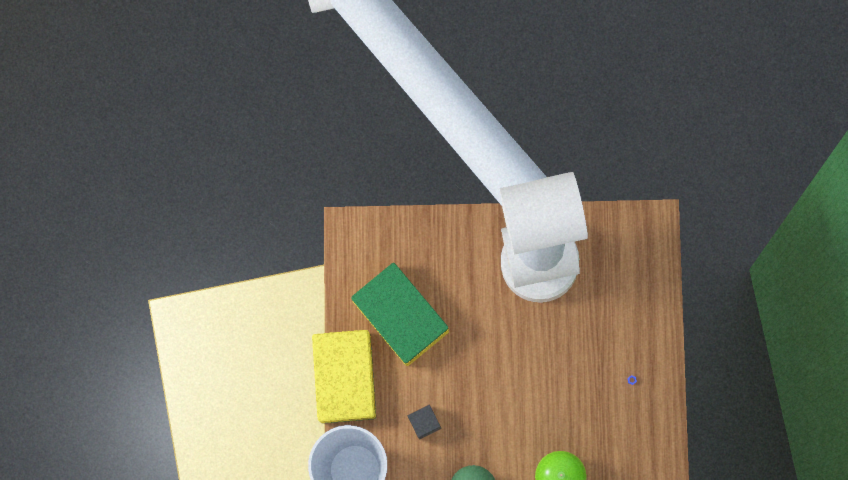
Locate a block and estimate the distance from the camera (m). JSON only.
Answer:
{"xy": [424, 422], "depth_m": 2.281}

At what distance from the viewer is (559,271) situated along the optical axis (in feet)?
7.279

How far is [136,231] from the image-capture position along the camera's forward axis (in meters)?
3.273

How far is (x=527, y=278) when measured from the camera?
221.9cm

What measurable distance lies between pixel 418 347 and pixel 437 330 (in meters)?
0.030

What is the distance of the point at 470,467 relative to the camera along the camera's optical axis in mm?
2257

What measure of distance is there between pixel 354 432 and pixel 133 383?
3.521 feet

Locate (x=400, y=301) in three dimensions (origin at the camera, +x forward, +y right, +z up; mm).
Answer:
(2303, -28, -73)

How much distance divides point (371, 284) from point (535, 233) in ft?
1.303

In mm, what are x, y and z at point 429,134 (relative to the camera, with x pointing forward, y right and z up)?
(3276, 9, 179)

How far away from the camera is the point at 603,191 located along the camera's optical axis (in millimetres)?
3243

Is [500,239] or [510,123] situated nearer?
[500,239]

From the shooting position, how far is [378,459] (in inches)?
89.76

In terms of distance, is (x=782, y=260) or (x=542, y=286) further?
(x=782, y=260)

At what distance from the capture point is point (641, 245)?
233.4cm

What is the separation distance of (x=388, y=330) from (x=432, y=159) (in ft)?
3.288

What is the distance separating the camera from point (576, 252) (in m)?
2.207

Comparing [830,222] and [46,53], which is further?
[46,53]
